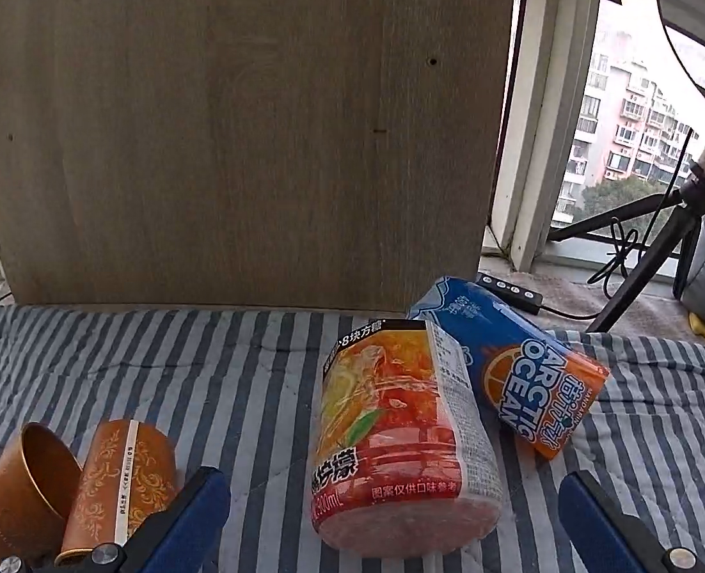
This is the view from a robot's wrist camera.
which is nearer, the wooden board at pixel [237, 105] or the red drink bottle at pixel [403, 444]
The nearer one is the red drink bottle.

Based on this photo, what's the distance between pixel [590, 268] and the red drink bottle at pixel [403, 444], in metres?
~0.365 m

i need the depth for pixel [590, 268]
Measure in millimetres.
That's 391 mm.

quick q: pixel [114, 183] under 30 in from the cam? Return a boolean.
True

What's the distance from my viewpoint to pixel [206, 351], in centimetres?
Pixel [206, 351] sits about 28.4 cm away.

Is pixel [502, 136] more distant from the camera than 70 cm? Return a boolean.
False

